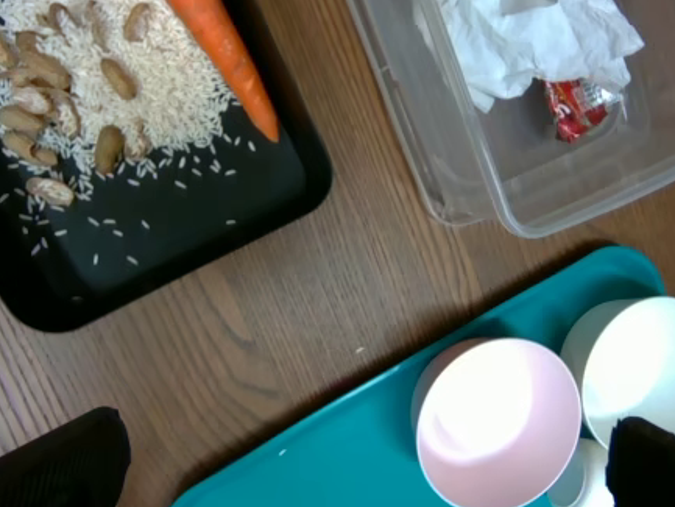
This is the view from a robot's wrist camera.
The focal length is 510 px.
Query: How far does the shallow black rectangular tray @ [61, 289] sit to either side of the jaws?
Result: 18.2 cm to the left, more or less.
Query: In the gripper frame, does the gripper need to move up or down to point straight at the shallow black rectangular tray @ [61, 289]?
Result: Go down.
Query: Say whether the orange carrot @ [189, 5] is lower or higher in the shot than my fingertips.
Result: In the shot, the orange carrot @ [189, 5] appears higher than the fingertips.
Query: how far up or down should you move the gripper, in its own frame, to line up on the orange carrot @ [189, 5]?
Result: It's 7.5 cm up in the gripper's frame.
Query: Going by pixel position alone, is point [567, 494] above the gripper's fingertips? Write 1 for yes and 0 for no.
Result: 0.
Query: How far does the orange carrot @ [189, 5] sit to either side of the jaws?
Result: 9.8 cm to the left, more or less.
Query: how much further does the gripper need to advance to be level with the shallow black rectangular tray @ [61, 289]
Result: 18.8 cm more.
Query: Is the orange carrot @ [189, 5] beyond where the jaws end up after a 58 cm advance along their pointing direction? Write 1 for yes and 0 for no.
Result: 0
